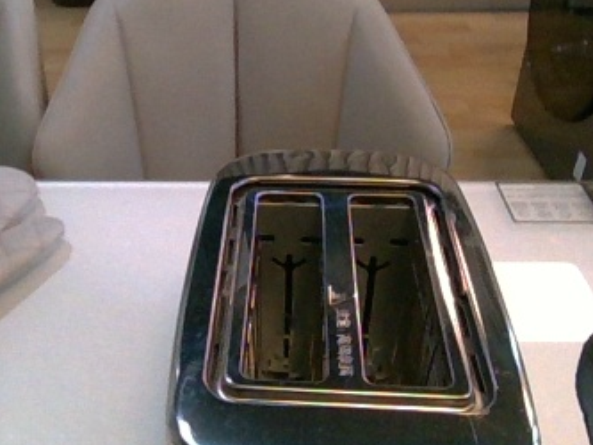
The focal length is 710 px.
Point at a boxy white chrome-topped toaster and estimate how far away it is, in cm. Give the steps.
Position in the image: (355, 429)
Opposite edges: (171, 381), (526, 381)
Size in pixels = 526 - 171 = 355 px
Real size: about 14.9 cm
Depth = focal length * real size / size in pixels = 710 * 14.9 / 355 = 29.8 cm
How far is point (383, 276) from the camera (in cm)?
44.4
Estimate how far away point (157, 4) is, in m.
0.89
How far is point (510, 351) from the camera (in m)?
0.31
